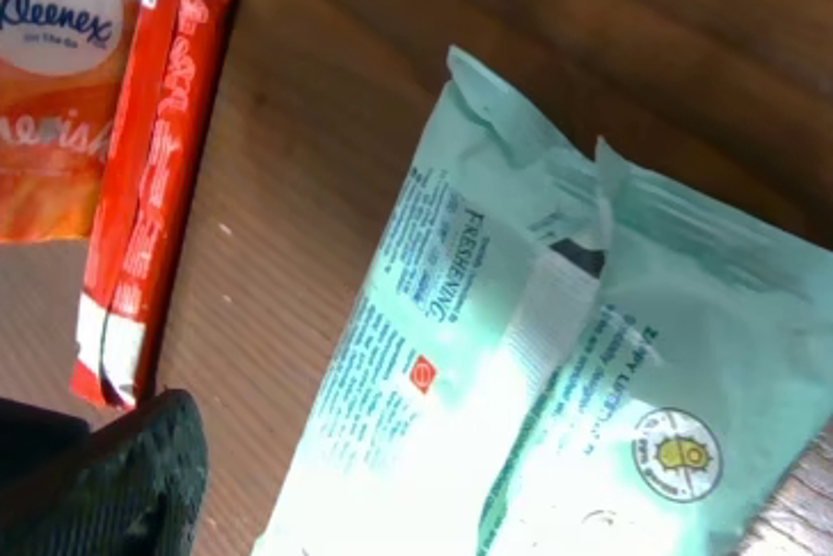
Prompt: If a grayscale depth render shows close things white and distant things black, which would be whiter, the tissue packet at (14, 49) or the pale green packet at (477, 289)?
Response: the pale green packet

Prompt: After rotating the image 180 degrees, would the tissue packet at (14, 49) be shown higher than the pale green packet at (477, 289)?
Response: no

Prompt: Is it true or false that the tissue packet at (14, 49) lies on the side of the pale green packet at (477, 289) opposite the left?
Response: false

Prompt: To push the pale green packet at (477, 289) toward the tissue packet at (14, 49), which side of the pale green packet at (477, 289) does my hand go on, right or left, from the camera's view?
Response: right

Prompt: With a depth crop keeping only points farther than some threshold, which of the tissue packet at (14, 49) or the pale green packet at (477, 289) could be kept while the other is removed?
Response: the tissue packet

